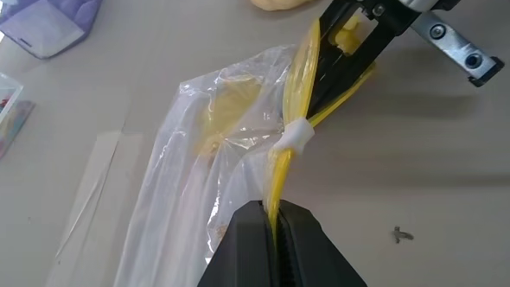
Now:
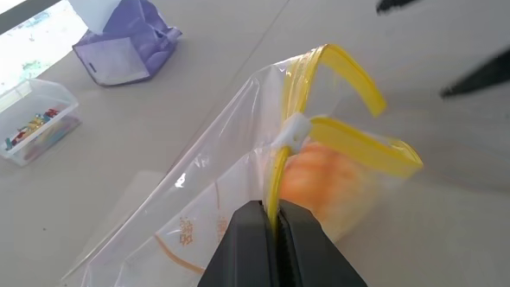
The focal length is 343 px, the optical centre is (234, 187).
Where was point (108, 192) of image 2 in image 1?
[75, 165]
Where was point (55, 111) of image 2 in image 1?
[7, 101]
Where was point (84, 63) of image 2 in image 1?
[15, 41]
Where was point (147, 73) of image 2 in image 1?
[81, 31]
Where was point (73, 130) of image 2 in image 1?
[30, 113]
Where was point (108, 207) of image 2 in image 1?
[78, 180]
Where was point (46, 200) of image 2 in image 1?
[24, 190]
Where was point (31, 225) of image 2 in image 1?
[18, 217]
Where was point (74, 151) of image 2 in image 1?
[36, 135]
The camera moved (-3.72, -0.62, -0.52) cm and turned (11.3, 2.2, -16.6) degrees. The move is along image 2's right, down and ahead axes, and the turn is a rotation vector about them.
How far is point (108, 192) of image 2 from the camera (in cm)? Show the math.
In image 1: (75, 165)
Lens distortion: small
Without the rotation = (75, 165) rotated by (-11.3, -2.2, 16.6) degrees = (63, 185)
Disparity in x = 63 − 108 = -45 px
Pixels from centre = 63 − 234 = -171 px
Depth = (focal length × move right − pixels from centre × move ahead) ÷ disparity = (343 × (-3.72) − (-171) × (-0.52)) ÷ (-45) = (-1275.96 − 88.92) ÷ (-45) = -1364.88 ÷ (-45) = 30.3 cm
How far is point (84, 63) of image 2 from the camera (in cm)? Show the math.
In image 1: (15, 41)
Lens distortion: small
Without the rotation = (15, 41) rotated by (-11.3, -2.2, 16.6) degrees = (53, 59)
Disparity in x = 53 − 84 = -31 px
Pixels from centre = 53 − 234 = -181 px
Depth = (focal length × move right − pixels from centre × move ahead) ÷ disparity = (343 × (-3.72) − (-181) × (-0.52)) ÷ (-31) = (-1275.96 − 94.12) ÷ (-31) = -1370.08 ÷ (-31) = 44.2 cm
